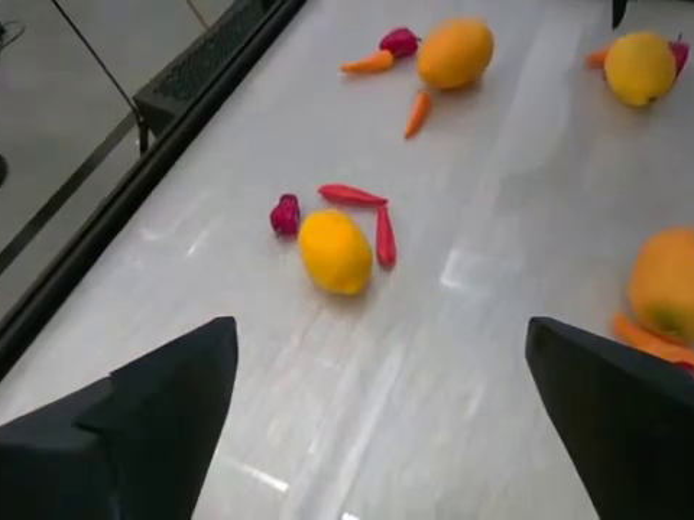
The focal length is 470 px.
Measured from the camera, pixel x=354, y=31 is 53 cm away.
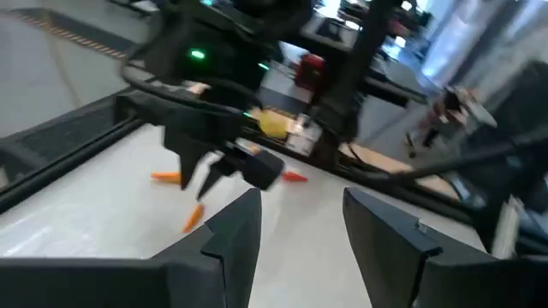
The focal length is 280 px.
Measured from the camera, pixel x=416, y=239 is 6 cm away.
